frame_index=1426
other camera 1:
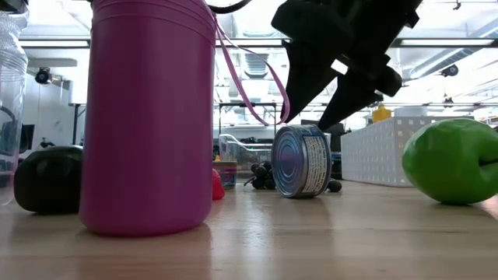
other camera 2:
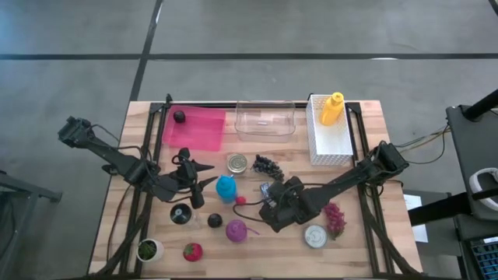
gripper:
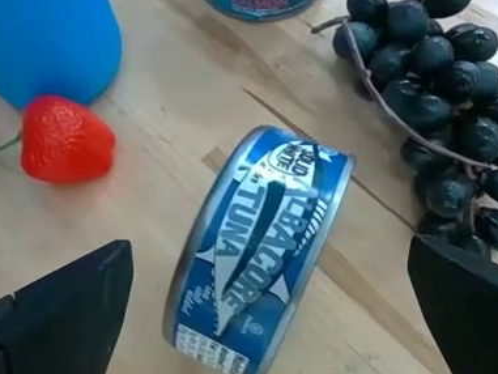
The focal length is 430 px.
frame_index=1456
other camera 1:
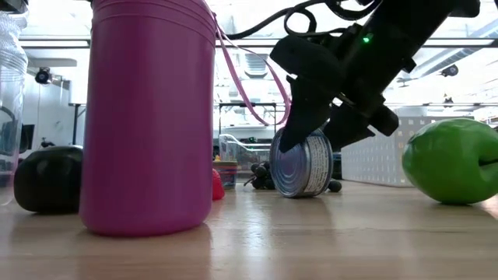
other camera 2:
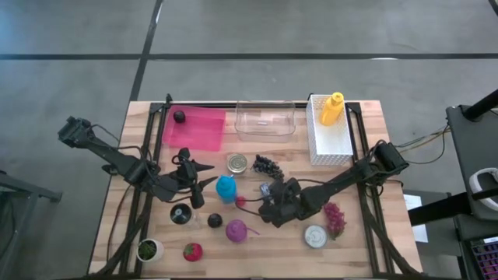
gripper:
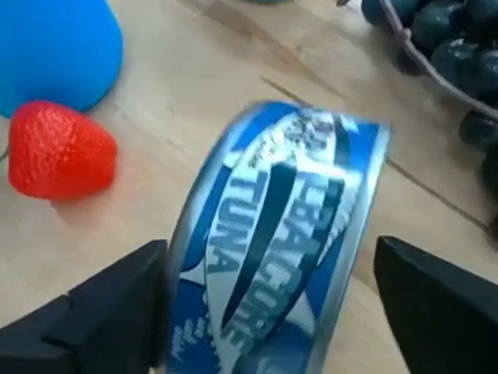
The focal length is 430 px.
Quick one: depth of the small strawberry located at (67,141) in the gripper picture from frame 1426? Approximately 181 mm
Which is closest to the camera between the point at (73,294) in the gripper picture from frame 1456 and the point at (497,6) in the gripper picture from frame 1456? The point at (73,294) in the gripper picture from frame 1456
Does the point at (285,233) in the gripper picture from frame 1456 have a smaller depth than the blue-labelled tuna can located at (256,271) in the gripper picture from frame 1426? Yep
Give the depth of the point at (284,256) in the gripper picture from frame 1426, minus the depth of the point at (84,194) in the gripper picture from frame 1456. -62 mm
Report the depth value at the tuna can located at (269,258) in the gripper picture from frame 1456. Approximately 75 mm
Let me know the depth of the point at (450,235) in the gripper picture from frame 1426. Approximately 181 mm
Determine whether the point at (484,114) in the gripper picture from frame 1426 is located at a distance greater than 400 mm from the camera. Nope
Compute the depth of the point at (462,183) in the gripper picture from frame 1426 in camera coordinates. Approximately 174 mm
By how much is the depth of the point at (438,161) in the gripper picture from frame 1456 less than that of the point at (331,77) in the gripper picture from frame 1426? 60 mm
